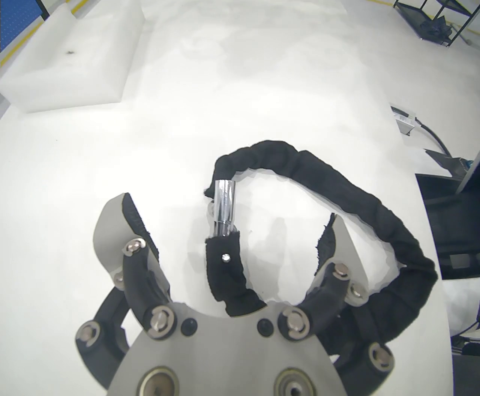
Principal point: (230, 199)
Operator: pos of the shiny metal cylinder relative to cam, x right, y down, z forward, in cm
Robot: (-0.5, -0.2, 14.8)
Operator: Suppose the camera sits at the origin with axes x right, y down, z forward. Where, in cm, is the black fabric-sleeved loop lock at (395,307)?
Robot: (13.4, 8.5, 13.4)
